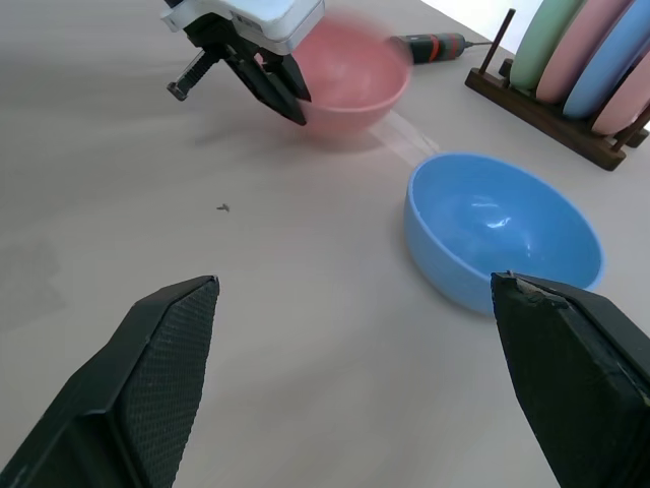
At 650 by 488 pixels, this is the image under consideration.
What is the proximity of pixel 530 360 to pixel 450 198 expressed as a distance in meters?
0.239

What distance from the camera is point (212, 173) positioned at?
304mm

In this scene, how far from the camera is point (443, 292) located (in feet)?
0.836

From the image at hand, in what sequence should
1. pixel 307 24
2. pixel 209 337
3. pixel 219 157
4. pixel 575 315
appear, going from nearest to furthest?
pixel 575 315 → pixel 209 337 → pixel 307 24 → pixel 219 157

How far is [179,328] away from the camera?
76 millimetres

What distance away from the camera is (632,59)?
0.392 metres

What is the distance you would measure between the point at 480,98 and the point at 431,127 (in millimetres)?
135

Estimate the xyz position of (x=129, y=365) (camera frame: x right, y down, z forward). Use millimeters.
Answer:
(-29, 19, 61)

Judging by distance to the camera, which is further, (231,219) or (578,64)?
(578,64)

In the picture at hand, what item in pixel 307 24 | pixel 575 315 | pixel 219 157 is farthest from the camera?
pixel 219 157

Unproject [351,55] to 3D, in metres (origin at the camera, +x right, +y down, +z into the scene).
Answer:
(0.031, -0.183, 0.388)

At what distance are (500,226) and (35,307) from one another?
12.18 inches

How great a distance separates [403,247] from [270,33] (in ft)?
0.544

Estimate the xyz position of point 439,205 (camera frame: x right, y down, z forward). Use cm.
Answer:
(8.9, -2.8, 29.9)

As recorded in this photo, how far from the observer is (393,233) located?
0.993 feet

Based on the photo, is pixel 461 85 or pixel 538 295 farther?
pixel 461 85

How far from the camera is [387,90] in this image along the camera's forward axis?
0.371 metres

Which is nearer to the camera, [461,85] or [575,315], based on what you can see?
[575,315]

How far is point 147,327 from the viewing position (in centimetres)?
6.9

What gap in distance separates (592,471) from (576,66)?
0.485 meters

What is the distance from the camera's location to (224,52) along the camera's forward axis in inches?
11.63

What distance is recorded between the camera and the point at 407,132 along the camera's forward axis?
411mm

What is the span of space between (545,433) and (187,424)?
0.224 feet
